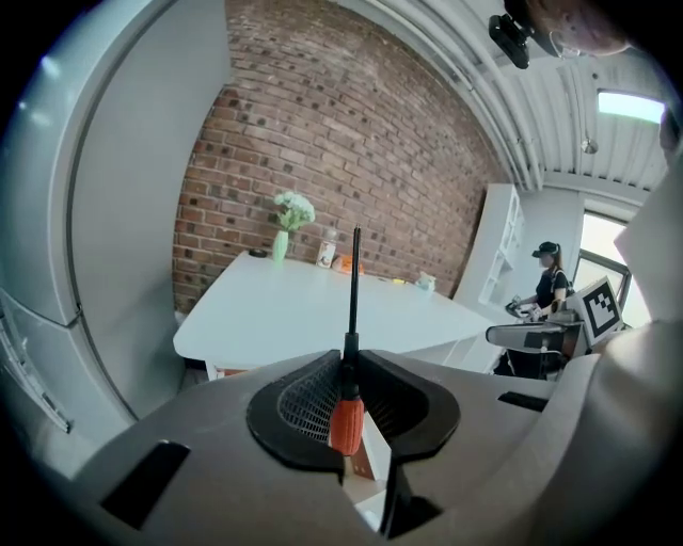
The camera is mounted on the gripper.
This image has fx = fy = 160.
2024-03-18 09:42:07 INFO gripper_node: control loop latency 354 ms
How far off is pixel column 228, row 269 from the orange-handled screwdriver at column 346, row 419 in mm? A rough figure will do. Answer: 479 millimetres
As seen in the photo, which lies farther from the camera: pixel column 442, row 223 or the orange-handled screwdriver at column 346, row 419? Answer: Pixel column 442, row 223
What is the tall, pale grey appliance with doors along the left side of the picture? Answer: A refrigerator
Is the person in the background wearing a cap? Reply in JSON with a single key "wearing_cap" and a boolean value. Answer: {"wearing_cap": true}
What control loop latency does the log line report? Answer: The log line reports a control loop latency of 354 ms.
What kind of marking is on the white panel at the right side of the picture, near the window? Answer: It has a black-and-white square marker pattern, like a blocky fiducial code.
